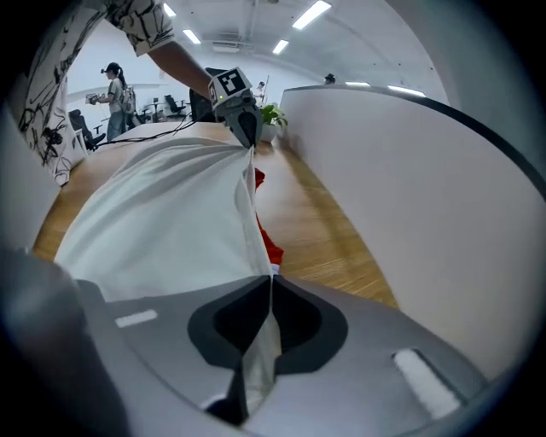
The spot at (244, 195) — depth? 0.176 metres
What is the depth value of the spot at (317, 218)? 0.214 metres
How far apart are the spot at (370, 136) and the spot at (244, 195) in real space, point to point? 0.242 metres
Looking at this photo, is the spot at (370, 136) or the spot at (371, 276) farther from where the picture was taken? the spot at (370, 136)
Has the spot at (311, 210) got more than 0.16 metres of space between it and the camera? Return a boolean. true
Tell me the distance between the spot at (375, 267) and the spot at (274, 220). 0.181 metres
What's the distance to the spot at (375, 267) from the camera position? 0.164 metres
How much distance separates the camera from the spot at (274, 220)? 0.188 metres
